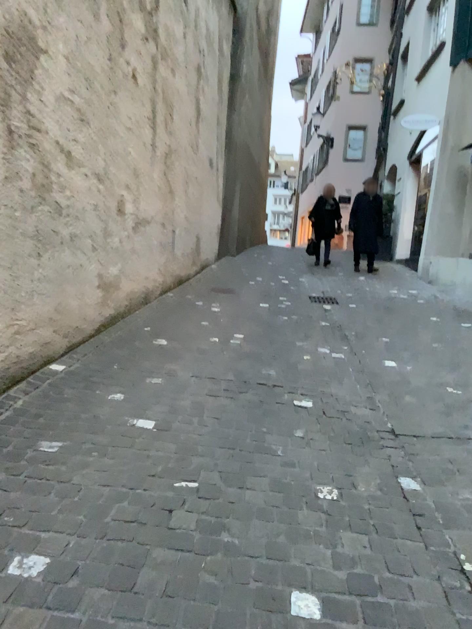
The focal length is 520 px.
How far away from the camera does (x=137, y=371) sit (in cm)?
350

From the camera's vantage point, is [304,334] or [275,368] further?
[304,334]

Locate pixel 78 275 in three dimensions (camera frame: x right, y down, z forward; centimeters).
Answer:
(-110, -23, 370)

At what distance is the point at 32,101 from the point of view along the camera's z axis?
2.92 metres

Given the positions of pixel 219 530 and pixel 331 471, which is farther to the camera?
pixel 331 471

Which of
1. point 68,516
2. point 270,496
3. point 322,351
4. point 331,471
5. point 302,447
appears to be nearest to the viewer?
point 68,516

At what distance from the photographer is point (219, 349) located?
414 cm

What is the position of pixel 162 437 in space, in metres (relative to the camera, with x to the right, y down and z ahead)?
(-0.36, 0.65, 2.62)

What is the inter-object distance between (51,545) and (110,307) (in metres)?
2.79

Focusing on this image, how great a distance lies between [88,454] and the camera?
238 centimetres

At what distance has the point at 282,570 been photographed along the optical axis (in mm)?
1768

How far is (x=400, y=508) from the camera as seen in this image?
2.21 metres

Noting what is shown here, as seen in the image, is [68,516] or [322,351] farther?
[322,351]

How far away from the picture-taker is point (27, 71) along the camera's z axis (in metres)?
2.84

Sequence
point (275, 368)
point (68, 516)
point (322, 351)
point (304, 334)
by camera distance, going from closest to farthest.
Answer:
point (68, 516)
point (275, 368)
point (322, 351)
point (304, 334)

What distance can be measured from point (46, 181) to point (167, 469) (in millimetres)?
1876

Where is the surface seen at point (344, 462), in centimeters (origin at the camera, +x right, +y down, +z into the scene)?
(53, 76, 256)

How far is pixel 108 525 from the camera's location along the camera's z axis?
189 centimetres

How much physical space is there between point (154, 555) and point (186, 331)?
2.85 m

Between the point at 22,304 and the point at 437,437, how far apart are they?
2457mm

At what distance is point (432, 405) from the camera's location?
11.1ft

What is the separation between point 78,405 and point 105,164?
201 centimetres

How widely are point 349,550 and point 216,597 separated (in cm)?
55
